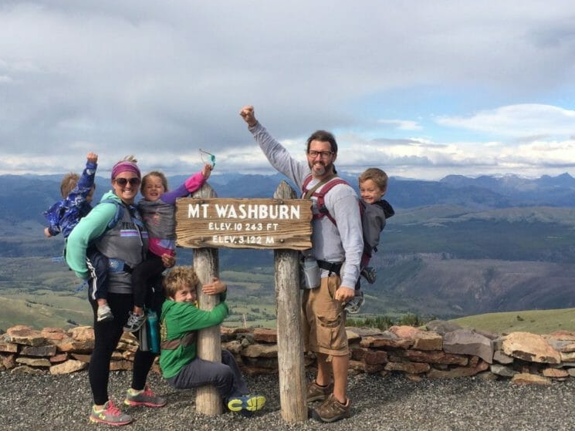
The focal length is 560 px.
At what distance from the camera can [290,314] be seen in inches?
284

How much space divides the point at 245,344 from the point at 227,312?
7.43ft

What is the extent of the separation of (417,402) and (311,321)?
7.02 feet

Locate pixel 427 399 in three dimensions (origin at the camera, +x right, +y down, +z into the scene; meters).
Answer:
(2.05, 2.74, 8.35)

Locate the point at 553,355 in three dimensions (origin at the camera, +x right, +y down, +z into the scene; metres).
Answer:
(4.19, 2.24, 9.13)

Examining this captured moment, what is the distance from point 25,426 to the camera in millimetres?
7279

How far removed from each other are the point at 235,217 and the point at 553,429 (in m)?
4.91

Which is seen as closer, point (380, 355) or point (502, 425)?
point (502, 425)

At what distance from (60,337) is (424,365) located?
6232mm

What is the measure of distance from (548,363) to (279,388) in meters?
4.34

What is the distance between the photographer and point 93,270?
6602 mm

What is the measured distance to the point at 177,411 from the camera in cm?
755

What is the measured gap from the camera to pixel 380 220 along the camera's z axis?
7.17m

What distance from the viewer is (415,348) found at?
30.7 feet

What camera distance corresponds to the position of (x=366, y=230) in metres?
7.11

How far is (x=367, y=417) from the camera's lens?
7.54 m

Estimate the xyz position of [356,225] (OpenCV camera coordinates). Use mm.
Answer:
(807, 128, 6761)

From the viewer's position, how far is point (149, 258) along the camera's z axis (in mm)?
7163

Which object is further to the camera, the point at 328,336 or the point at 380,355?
the point at 380,355

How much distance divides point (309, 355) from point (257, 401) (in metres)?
2.07
